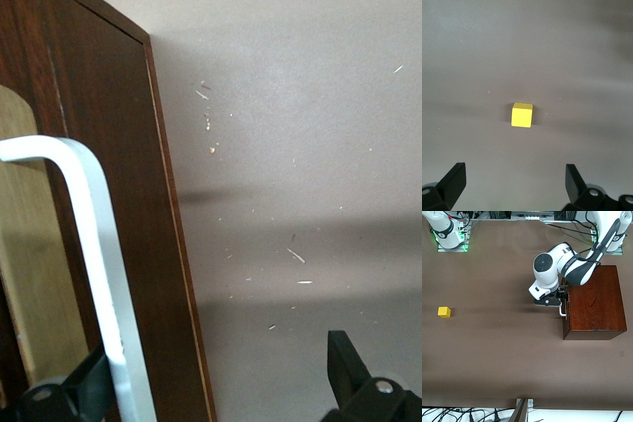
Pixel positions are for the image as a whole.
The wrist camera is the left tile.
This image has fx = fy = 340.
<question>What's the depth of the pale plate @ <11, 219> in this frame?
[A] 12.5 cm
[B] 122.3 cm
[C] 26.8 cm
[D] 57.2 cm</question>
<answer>[A] 12.5 cm</answer>
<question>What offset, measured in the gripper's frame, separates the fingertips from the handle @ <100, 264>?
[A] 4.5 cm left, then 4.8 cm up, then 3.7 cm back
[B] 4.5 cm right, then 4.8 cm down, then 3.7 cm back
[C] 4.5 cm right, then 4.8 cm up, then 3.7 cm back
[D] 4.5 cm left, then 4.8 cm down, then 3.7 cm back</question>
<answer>[A] 4.5 cm left, then 4.8 cm up, then 3.7 cm back</answer>
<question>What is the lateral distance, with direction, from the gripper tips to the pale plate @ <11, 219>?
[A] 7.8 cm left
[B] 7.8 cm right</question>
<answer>[A] 7.8 cm left</answer>
